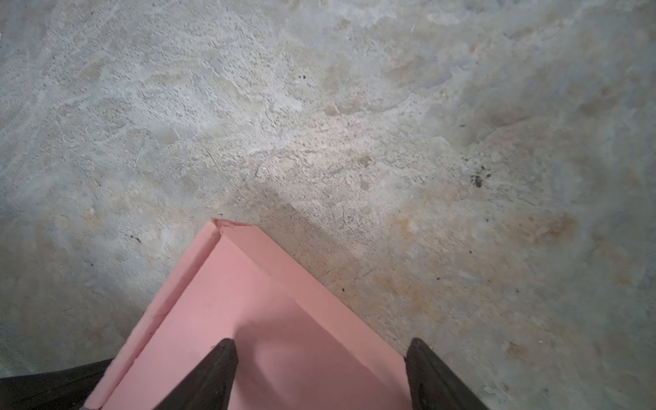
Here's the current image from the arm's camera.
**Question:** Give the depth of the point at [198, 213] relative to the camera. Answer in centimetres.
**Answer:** 14.8

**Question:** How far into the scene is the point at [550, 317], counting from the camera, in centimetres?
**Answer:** 11.7

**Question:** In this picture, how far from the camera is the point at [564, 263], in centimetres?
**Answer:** 11.7

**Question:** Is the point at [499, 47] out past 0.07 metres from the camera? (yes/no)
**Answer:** yes

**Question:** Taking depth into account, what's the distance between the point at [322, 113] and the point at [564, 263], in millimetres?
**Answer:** 149

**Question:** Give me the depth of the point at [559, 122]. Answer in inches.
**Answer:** 4.7

